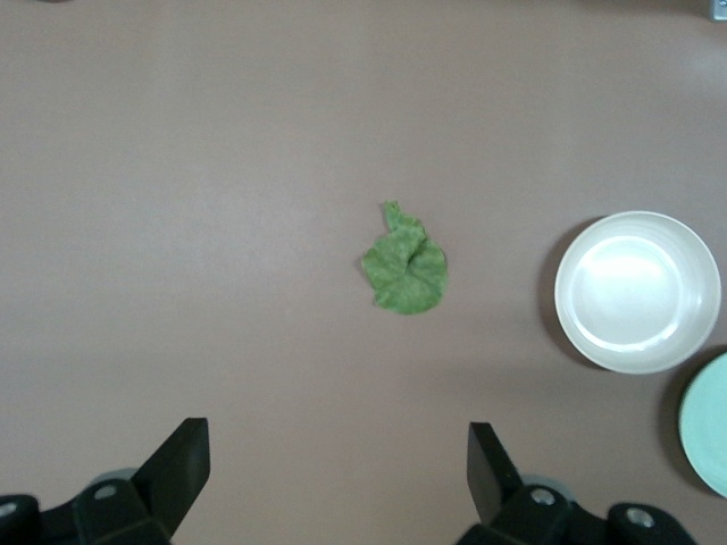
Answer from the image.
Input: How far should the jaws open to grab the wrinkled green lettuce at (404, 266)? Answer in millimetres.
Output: 102 mm.
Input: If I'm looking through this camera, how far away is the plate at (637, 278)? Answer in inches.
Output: 21.6 in.
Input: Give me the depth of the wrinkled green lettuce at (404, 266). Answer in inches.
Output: 21.7 in.
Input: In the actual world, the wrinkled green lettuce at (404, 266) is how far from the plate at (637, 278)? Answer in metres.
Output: 0.294 m.
